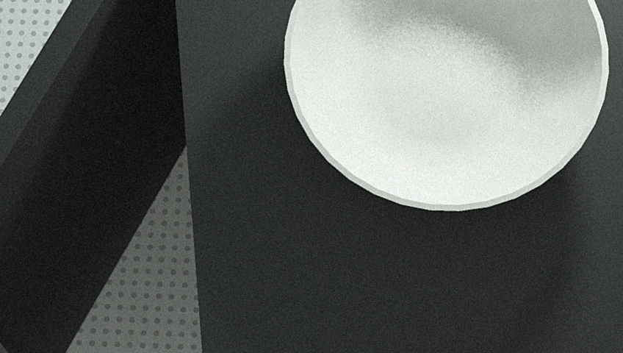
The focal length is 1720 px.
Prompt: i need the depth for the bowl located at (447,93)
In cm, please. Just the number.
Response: 85.1

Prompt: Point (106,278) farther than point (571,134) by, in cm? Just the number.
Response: 33.4

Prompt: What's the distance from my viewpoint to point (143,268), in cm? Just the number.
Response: 116.2

